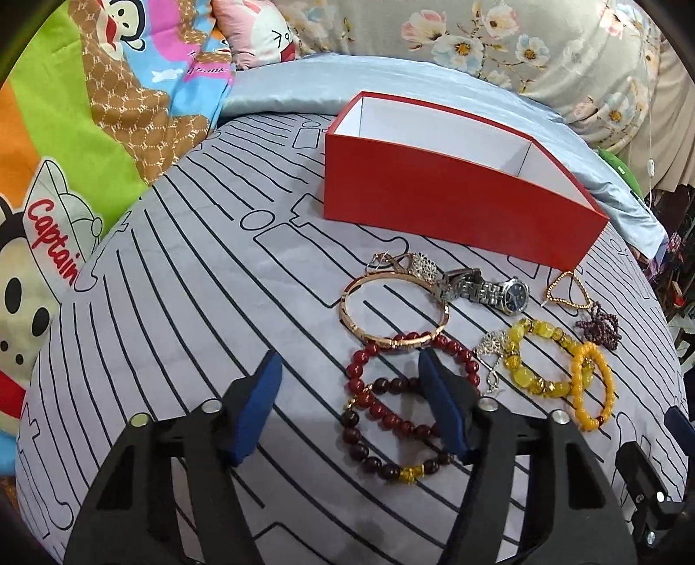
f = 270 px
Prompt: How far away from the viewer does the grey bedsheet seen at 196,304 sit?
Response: 13.9 centimeters

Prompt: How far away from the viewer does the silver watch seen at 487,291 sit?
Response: 15.2 centimeters

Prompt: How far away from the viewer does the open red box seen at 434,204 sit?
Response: 16.5 centimeters

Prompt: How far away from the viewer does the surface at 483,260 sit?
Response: 17.9 centimeters

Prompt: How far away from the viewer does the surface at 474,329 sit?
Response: 14.4 centimeters

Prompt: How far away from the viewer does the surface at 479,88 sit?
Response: 72.3 centimeters

